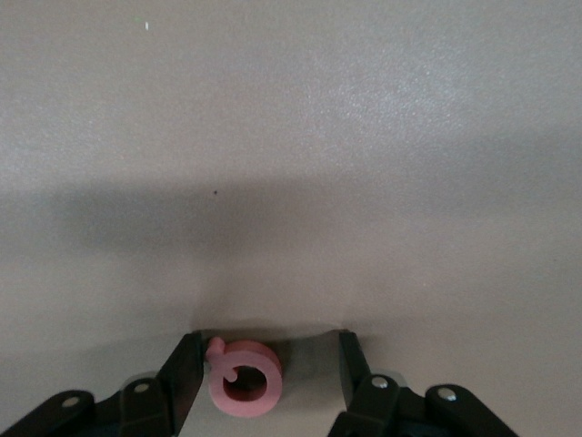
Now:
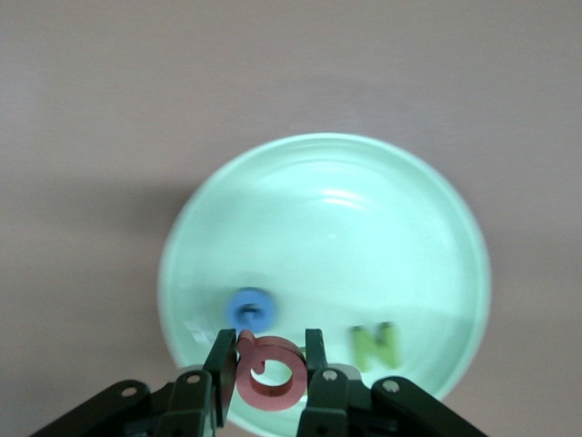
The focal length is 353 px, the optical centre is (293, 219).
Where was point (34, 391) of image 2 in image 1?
[490, 390]
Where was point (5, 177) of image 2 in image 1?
[423, 56]
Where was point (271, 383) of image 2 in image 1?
moved
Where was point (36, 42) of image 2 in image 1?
out of view
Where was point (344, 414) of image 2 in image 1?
on the gripper
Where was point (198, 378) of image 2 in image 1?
on the gripper
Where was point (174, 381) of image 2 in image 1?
on the gripper
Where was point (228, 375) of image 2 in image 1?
on the gripper
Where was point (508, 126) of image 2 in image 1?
out of view
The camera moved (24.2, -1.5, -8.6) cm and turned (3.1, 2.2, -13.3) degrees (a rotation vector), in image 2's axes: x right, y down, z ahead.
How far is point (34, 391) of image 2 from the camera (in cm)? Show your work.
Same point in image 1: (490, 390)
Lens distortion: small
Corrected for the turn = (490, 390) rotated by (-3.1, -2.2, 13.3) degrees = (432, 451)
Shift in x = 432 - 34 = 398 px
Pixels from centre = 432 - 293 = 139 px
Depth = (focal length * move right - pixels from centre * move ahead) / shift = (353 * 24.2 - 139 * (-8.6)) / 398 = (8542.6 - (-1195.4)) / 398 = 9738 / 398 = 24.5 cm
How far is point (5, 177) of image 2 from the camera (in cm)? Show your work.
Same point in image 1: (423, 56)
Lens distortion: small
Corrected for the turn = (423, 56) rotated by (-3.1, -2.2, 13.3) degrees = (436, 112)
Shift in x = 436 - 5 = 431 px
Pixels from centre = 436 - 293 = 143 px
Depth = (focal length * move right - pixels from centre * move ahead) / shift = (353 * 24.2 - 143 * (-8.6)) / 431 = (8542.6 - (-1229.8)) / 431 = 9772.4 / 431 = 22.7 cm
